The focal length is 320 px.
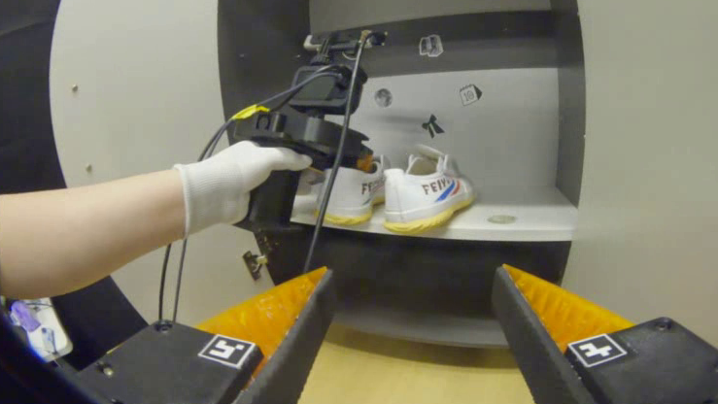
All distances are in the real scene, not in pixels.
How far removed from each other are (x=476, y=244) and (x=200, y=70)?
618 millimetres

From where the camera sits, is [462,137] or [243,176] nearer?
[243,176]

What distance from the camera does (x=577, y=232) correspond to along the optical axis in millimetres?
267

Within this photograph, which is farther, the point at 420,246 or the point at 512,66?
the point at 420,246

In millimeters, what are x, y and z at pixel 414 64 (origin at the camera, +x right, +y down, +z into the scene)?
(100, -297, 534)

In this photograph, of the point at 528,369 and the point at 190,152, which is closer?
the point at 528,369

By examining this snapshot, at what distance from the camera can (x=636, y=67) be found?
11.4 cm

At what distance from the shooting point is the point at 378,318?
467 mm

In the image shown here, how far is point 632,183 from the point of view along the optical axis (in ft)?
0.482

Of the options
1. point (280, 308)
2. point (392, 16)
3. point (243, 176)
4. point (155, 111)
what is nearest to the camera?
point (280, 308)

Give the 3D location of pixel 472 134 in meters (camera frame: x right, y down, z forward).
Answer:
(0.214, -0.142, 0.545)

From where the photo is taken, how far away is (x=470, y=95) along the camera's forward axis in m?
0.514

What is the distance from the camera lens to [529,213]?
0.364 metres

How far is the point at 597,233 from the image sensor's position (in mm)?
214

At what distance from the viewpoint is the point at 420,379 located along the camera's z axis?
0.446 meters

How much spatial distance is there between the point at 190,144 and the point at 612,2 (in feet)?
1.613

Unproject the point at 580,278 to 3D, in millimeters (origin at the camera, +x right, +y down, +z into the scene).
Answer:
(214, 99, 247)

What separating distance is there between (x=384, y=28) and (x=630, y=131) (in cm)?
53.0

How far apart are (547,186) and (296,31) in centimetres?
62.3

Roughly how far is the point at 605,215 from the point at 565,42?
31.7cm

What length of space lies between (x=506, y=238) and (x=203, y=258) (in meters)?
0.404

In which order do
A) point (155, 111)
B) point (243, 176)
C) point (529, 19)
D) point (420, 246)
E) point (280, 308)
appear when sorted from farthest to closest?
point (420, 246), point (529, 19), point (155, 111), point (243, 176), point (280, 308)

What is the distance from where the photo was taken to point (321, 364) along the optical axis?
0.508 m
